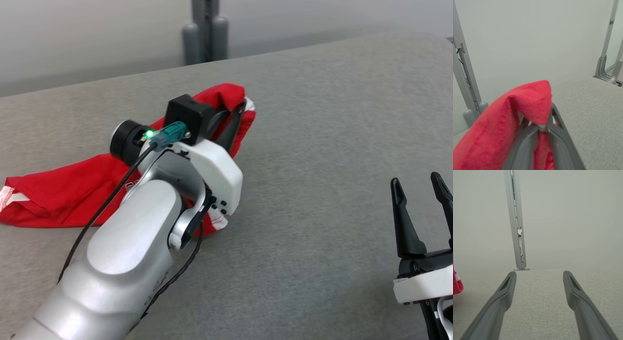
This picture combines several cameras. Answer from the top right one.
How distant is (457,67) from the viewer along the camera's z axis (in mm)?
531

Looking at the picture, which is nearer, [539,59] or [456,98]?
[456,98]

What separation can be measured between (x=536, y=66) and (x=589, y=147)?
547 mm

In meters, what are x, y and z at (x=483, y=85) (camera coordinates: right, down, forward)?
(-0.232, 0.004, 0.635)

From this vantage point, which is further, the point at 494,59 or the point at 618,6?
the point at 618,6

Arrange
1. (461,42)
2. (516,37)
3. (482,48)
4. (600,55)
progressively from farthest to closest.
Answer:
1. (600,55)
2. (516,37)
3. (482,48)
4. (461,42)

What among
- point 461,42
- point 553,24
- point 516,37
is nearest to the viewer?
point 461,42

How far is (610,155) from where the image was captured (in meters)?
0.288

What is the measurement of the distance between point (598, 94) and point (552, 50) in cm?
40.6

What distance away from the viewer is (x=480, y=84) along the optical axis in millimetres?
625

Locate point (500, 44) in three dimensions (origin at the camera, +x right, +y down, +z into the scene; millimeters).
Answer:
(-150, -162, 603)

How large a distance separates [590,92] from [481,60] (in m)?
0.425

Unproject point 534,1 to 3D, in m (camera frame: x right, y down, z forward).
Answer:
(-0.014, -0.347, 0.614)

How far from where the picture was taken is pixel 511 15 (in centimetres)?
57.8

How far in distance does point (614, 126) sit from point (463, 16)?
1.800 ft

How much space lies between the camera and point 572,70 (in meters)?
1.022

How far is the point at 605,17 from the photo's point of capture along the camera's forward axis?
99.7 cm

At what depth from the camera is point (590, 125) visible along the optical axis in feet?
1.182

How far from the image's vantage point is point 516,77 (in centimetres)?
73.6

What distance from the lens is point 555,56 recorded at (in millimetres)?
853

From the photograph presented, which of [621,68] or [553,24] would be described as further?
[621,68]

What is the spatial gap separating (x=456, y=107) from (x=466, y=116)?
0.214ft

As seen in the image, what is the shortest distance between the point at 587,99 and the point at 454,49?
0.467 m
